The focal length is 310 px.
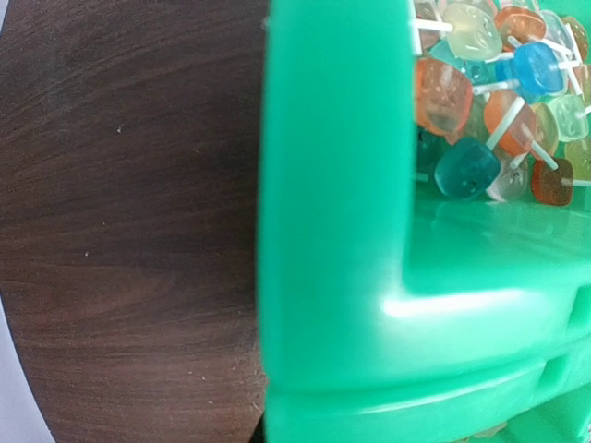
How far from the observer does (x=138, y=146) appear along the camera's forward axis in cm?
17.7

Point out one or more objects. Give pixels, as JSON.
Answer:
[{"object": "candies", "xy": [499, 83]}]

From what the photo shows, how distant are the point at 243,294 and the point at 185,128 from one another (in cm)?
11.0

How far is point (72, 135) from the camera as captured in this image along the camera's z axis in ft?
0.567

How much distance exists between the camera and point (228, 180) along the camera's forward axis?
0.182 metres

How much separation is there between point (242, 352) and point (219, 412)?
5.4cm

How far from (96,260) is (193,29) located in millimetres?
171

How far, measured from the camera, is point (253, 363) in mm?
188

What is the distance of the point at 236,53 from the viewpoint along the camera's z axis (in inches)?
7.00

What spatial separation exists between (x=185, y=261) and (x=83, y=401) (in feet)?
0.517

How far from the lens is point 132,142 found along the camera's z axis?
0.579 ft

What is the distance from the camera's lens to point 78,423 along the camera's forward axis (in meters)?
0.182

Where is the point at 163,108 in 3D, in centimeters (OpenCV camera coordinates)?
(-9.0, -7.9, 17.7)

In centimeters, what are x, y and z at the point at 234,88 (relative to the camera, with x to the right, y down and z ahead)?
(-4.3, -9.0, 17.9)

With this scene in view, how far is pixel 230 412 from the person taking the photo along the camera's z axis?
0.189 metres
